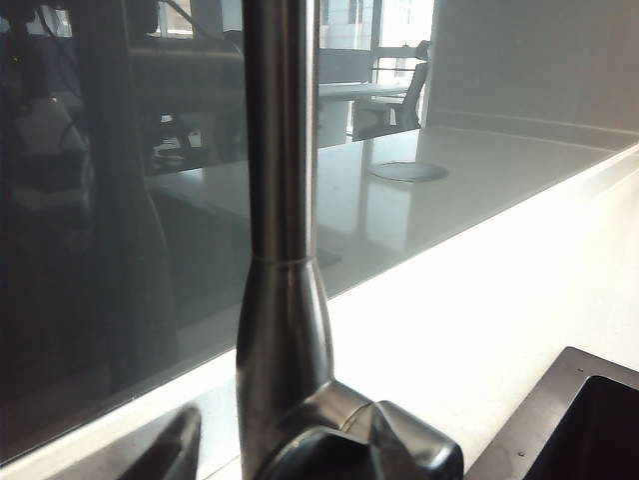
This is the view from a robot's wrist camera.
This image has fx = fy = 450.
Could you estimate how far the spot at [312, 259] is from the camera? In m, please. Leave out the unit. 0.174
Nearer to camera: the spot at [174, 113], or the spot at [479, 210]? spot at [174, 113]
What's the distance to the spot at [148, 149] from the camera position? In m, please. Leave out the unit. 0.198
the depth at the spot at [211, 149]? In m, please. Leave out the unit. 0.221
Tell me if the spot at [200, 225] is beyond 0.5 meters from the camera. Reply YES or NO. NO
camera to the spot at [163, 446] distance pls
In m, please. Leave out the unit. 0.081
